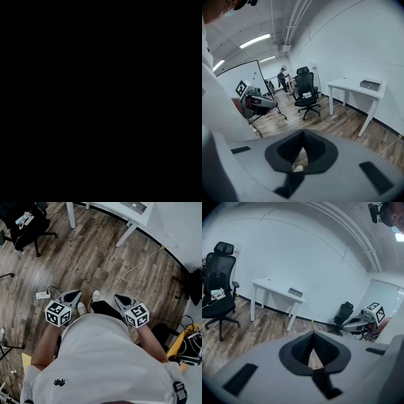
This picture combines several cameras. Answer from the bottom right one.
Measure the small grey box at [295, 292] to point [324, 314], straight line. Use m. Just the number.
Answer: 1.267
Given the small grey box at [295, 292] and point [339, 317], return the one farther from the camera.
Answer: point [339, 317]
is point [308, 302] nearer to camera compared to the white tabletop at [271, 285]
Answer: no
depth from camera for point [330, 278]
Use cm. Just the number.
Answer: 133.1
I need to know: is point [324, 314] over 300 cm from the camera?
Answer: no
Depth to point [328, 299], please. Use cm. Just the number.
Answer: 156.7
